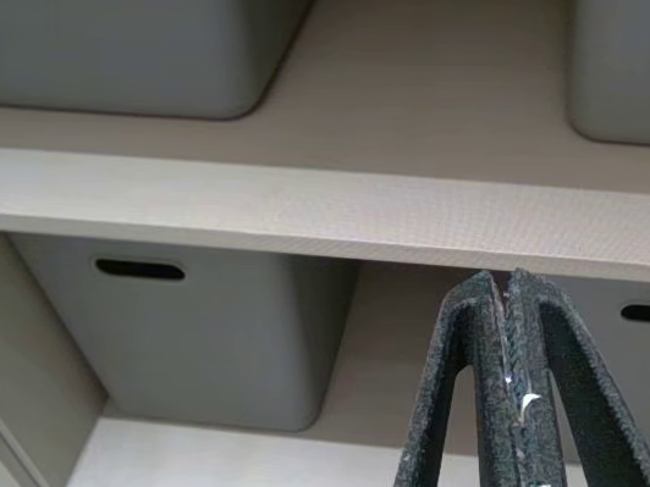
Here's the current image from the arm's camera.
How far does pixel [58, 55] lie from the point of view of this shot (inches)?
22.5 in
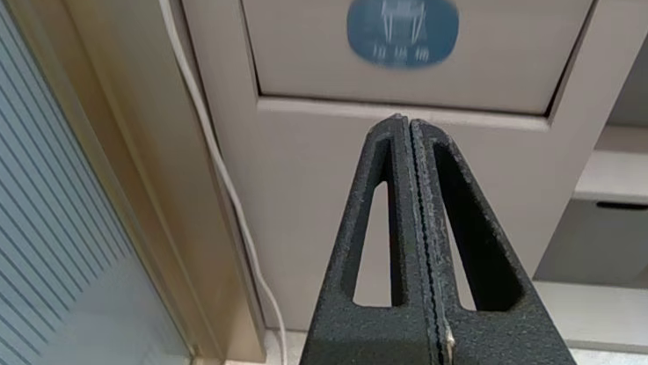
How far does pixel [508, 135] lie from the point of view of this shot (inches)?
22.5 in
